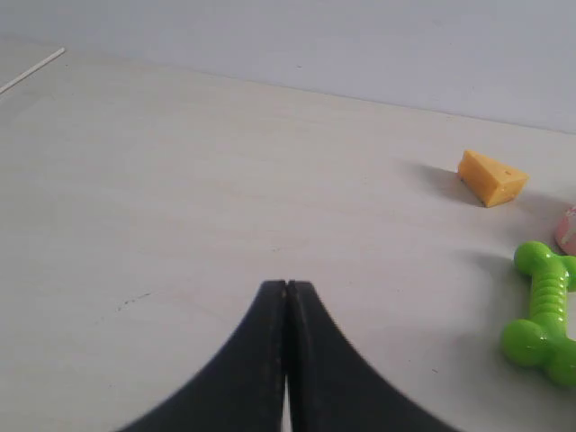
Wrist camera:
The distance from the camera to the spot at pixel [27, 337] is 290mm.
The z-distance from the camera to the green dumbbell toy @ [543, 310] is 322mm.
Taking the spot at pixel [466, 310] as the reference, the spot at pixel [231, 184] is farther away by 103mm.
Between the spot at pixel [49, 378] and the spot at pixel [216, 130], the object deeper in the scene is the spot at pixel [216, 130].
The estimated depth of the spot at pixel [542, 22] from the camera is 573mm.
